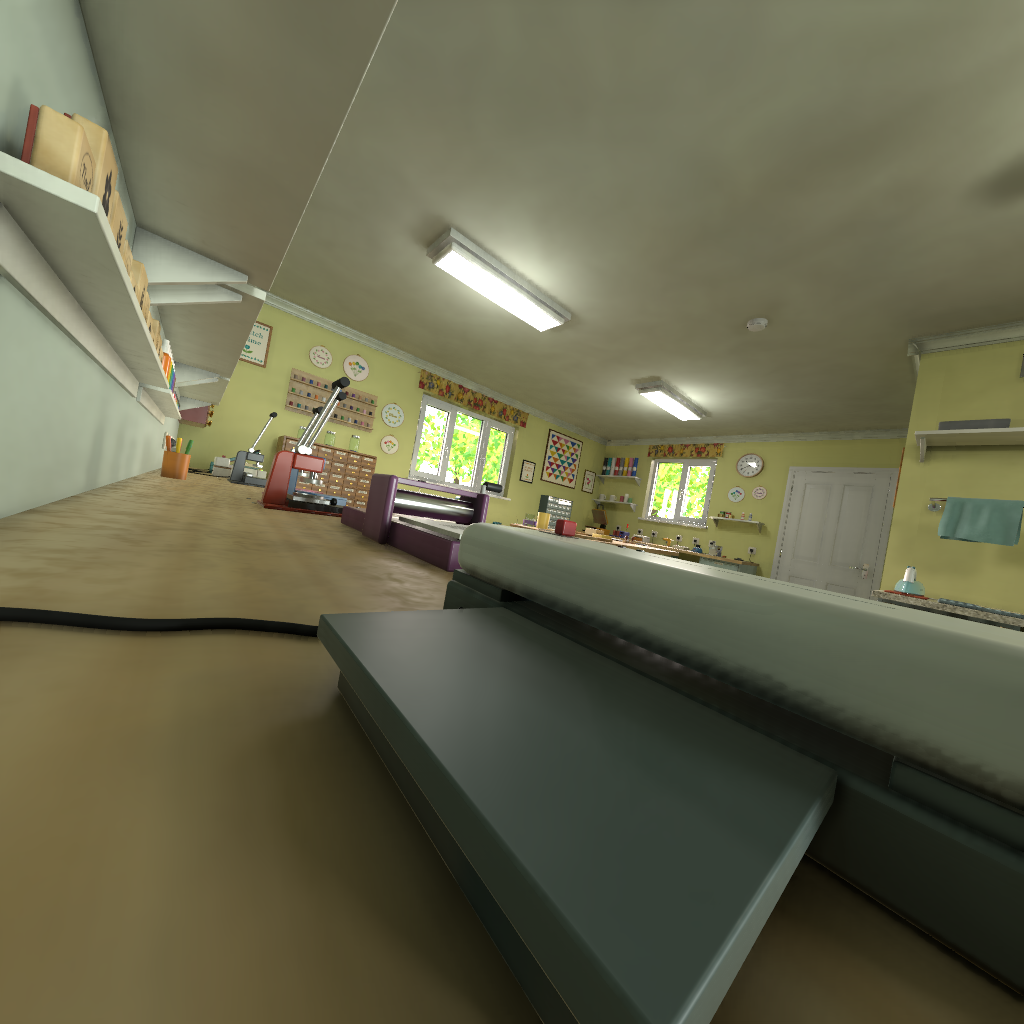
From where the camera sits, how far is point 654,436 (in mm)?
5546

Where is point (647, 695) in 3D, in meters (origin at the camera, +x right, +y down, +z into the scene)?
(0.050, 0.068, 0.141)

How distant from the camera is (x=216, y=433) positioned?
309.7 centimetres

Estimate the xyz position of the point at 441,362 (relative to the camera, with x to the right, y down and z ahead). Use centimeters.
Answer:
(-76.0, -161.3, 408.1)

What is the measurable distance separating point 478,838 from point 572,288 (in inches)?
109.33

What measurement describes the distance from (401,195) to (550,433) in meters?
3.788

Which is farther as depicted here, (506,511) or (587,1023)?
(506,511)

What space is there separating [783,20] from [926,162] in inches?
30.45

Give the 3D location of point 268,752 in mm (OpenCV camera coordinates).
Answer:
(-77, 76, 120)

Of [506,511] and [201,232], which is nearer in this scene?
[201,232]

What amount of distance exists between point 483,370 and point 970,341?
354.9 cm

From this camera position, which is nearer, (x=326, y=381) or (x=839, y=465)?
(x=326, y=381)

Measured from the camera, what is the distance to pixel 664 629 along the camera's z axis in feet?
0.513

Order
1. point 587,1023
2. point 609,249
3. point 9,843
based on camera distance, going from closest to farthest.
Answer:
point 587,1023 < point 9,843 < point 609,249

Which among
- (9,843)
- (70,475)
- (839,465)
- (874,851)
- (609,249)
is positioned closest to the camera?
(9,843)

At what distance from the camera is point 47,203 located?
25.3 centimetres

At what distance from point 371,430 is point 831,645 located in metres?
4.154

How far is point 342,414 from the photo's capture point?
368.2 cm

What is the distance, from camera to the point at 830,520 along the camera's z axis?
4.033 m

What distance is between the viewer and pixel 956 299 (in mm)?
1926

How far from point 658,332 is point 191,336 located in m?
2.678

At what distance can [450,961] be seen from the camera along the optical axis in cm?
7.4

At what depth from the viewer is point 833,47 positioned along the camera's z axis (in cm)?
107.6
